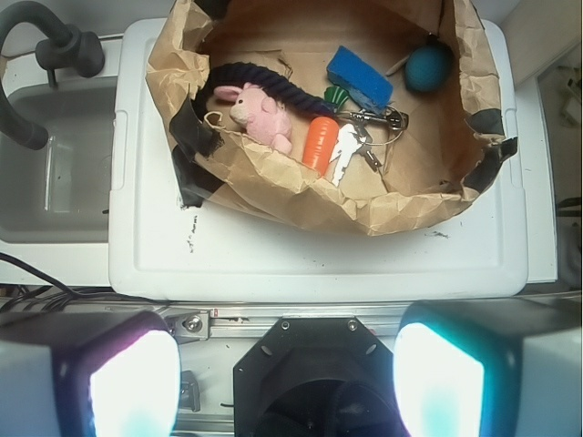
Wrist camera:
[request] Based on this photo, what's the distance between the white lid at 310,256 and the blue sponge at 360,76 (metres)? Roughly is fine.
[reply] 0.18
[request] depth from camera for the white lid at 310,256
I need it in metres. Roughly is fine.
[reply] 0.28
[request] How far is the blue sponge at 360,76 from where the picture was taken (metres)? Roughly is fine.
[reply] 0.28
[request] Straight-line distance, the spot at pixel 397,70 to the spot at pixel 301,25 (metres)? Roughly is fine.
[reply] 0.11
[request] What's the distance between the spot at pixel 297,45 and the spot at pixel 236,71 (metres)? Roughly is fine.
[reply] 0.07
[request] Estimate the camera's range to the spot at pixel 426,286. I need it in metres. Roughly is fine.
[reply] 0.28
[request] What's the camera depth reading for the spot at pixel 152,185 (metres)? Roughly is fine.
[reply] 0.29
